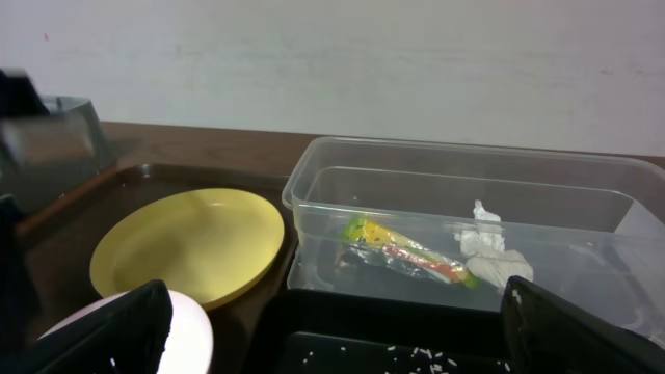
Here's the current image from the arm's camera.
<question>How far must the end effector move forward until its tips are level with the wrapper at (384,248) in inches? Reply in plain English.</question>
<answer>The remaining forward travel before the fingers are even with the wrapper at (384,248) is 6.4 inches.</answer>
<question>Is the wrapper at (384,248) positioned to the left or right of the gripper in this frame? Reply in plain English.</question>
<answer>To reach the wrapper at (384,248), the hand has to go right.</answer>
<question>How close are the fingertips to the yellow plate at (200,240), distance-wise in inches? Reply in plain English.</question>
<answer>Measured at the fingertips, my distance to the yellow plate at (200,240) is 12.0 inches.</answer>
